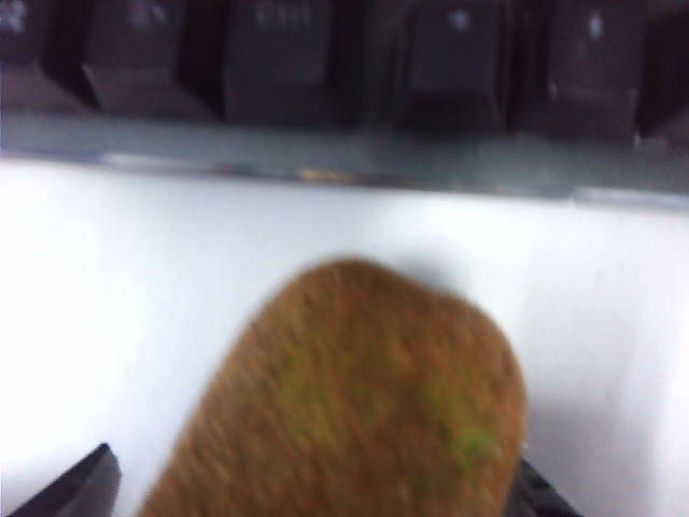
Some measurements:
Give me the range from the camera to pixel (x=587, y=372). -> 4 inches
Quick one: pixel (x=208, y=264) nearer the lens than pixel (x=406, y=465)? -> no
i need the depth for pixel (x=402, y=151) -> 3 inches
What is the depth value of pixel (x=31, y=117)? -> 4 inches
how far apart pixel (x=266, y=113) and pixel (x=406, y=465) -> 2 inches
